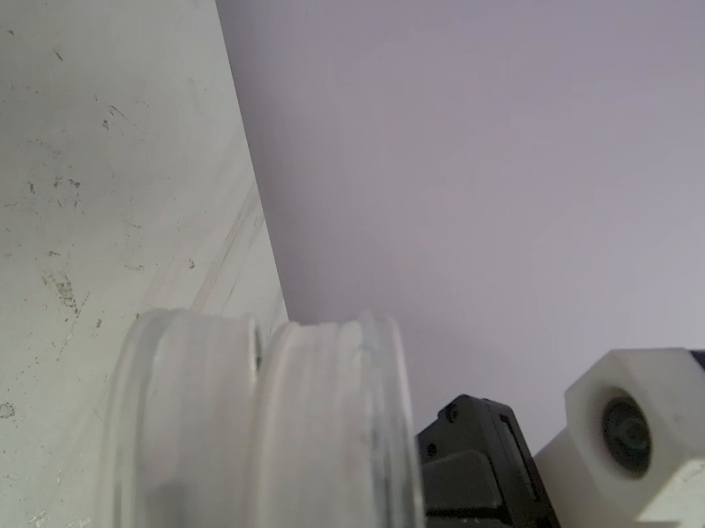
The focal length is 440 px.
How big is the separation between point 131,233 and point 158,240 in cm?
3.4

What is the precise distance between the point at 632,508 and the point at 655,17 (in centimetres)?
56.0

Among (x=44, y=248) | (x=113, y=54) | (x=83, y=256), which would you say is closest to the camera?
(x=44, y=248)

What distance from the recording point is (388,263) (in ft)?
2.212

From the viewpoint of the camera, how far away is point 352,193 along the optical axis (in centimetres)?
65.7

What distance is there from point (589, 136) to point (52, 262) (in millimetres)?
576

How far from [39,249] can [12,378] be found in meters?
0.083

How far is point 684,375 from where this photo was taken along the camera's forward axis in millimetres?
123

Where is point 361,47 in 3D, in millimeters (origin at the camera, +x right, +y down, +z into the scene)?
(5, -257, 601)

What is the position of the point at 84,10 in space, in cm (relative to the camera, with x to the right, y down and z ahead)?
(-21.8, -19.2, 34.9)

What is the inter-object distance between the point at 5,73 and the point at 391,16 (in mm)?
444

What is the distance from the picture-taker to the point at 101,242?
32.9 cm

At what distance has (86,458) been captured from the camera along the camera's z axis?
285 millimetres

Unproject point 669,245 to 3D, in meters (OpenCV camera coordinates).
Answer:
(0.366, -0.016, 0.593)

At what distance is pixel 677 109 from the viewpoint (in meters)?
0.554

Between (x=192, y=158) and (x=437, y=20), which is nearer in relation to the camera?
(x=192, y=158)

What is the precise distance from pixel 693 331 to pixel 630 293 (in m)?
0.085

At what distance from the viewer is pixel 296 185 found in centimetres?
67.1

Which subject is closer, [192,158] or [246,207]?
[192,158]

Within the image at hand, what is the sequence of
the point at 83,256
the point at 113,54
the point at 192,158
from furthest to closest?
the point at 192,158, the point at 113,54, the point at 83,256

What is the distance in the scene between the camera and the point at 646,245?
1.961 ft

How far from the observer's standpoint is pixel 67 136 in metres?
0.312

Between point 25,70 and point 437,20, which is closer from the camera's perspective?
point 25,70
